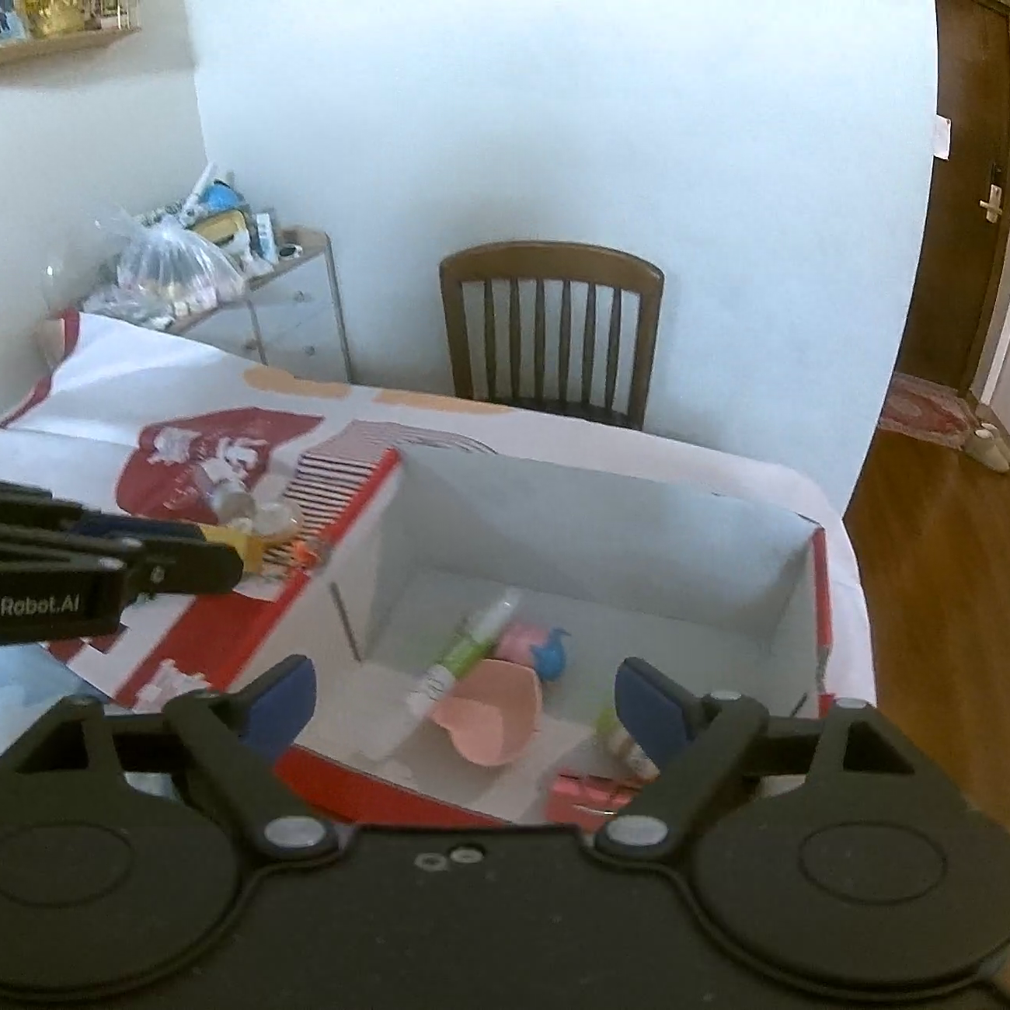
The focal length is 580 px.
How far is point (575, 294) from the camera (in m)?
1.115
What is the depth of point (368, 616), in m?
0.378
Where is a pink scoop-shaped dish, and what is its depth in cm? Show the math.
Position in the image: (490, 717)
Opposite edges: (457, 750), (536, 673)
Span in pixels = √((536 − 457)² + (750 − 673)²) = 110 px
Physical span ≈ 6.5 cm
Distance = focal length × physical span ÷ span in pixels = 580 × 6.5 ÷ 110 = 34.3 cm
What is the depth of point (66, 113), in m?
0.726
